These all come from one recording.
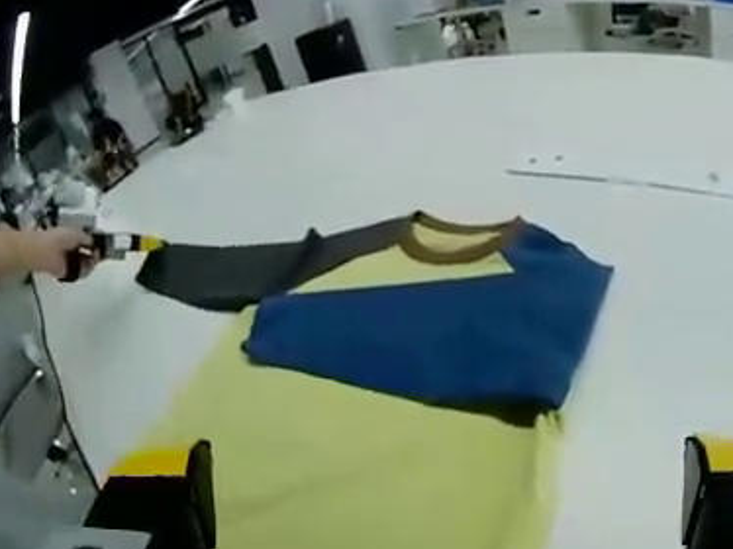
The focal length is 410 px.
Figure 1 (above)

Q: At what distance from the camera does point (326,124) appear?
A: 35.5 inches or so.
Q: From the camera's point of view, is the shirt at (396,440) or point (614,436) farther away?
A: The shirt at (396,440) is more distant.
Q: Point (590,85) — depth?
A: I'd say 24.6 inches.
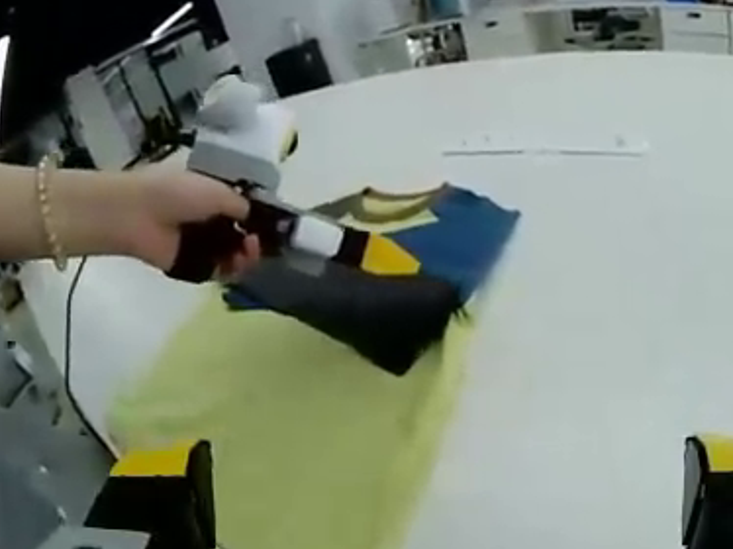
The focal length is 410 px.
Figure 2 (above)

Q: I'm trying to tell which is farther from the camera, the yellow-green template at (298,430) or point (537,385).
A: The farther one is the yellow-green template at (298,430).
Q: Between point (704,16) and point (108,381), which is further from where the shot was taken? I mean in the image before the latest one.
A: It would be point (704,16).
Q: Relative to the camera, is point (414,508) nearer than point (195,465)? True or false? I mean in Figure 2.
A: False.
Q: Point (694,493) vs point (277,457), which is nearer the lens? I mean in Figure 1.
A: It's point (694,493).
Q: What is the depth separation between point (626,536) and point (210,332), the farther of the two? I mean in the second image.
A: That's about 11.6 inches.
